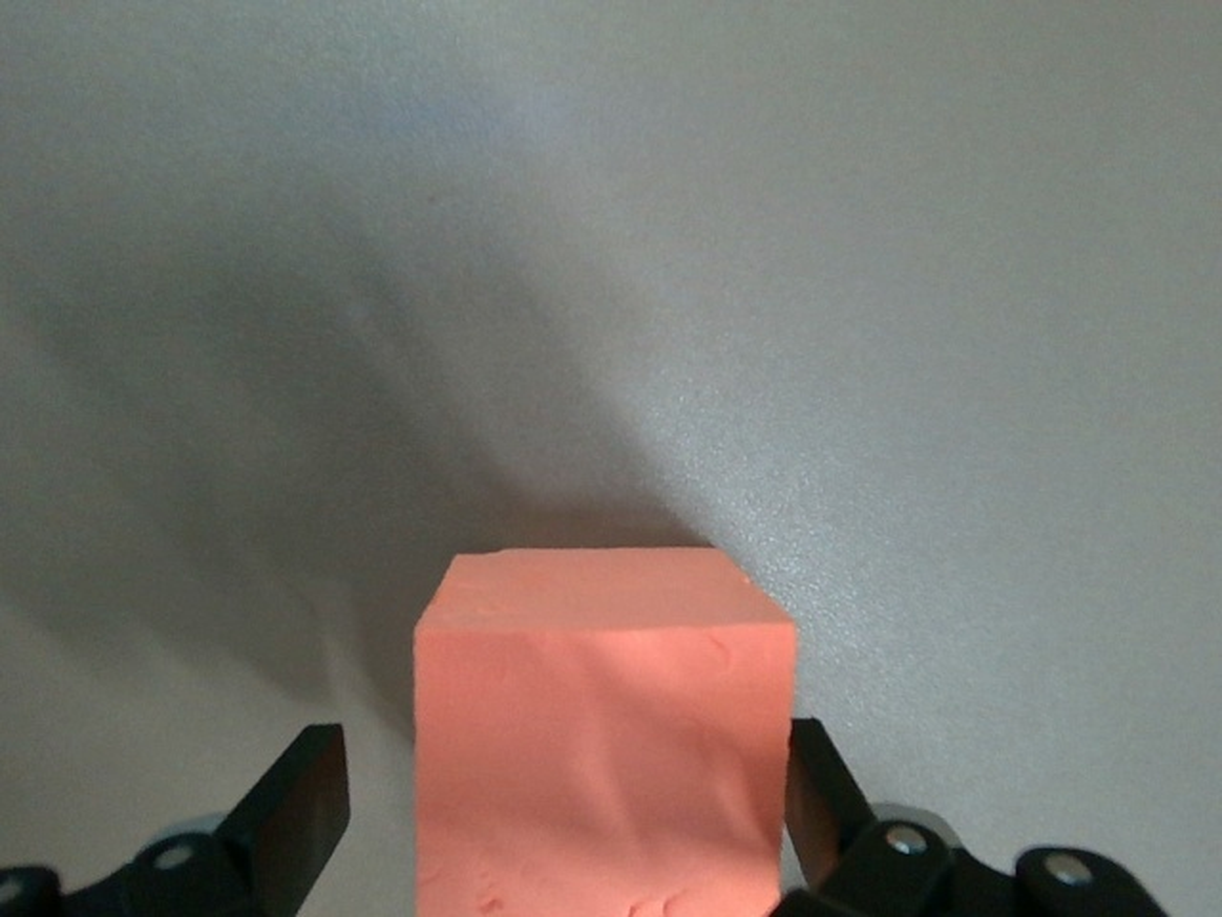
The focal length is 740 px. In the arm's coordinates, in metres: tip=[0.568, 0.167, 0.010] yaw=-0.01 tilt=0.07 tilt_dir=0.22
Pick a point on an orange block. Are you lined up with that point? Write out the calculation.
Orange block: pixel (604, 692)
Spot straight below the gripper: (566, 730)
Offset right in the image ≈ 0.006 m
Offset up in the image ≈ 0.028 m
Image right, in the arm's axes = (cos(yaw), sin(yaw)) = (cos(-0.01), sin(-0.01)) = (1.000, -0.010)
Image up, in the arm's axes = (-sin(yaw), cos(yaw)) = (0.010, 1.000)
Move = offset right · image right + offset up · image up = 0.006 · (1.000, -0.010) + 0.028 · (0.010, 1.000) = (0.006, 0.028) m
Target = tip + move = (0.568, 0.167) + (0.006, 0.028) = (0.574, 0.195) m
Distance to move = √(0.006² + 0.028²) = 0.029 m
Lined up (within 0.02 m)? 0.029 ≥ 0.02, so no
